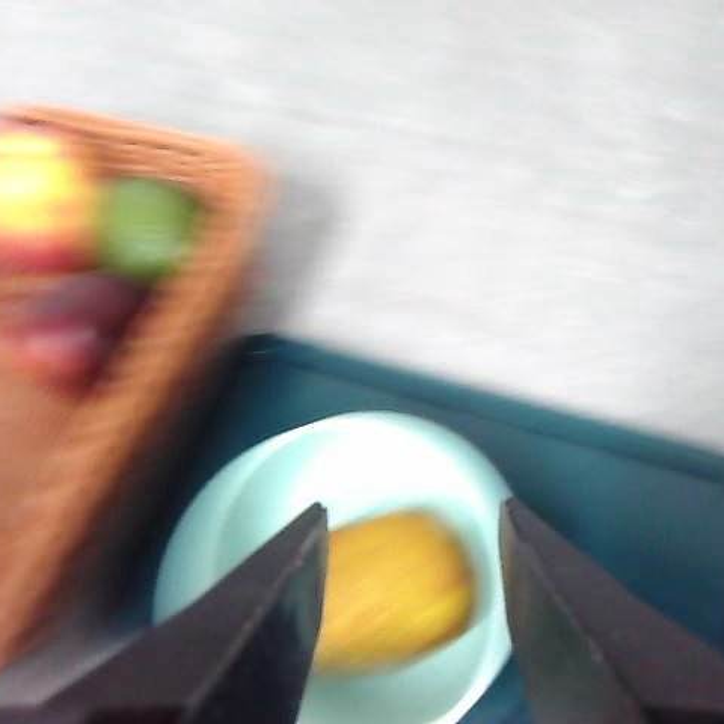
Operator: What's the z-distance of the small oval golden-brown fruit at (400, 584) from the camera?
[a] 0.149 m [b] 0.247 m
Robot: [b]
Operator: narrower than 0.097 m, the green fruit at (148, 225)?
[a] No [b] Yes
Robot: [b]
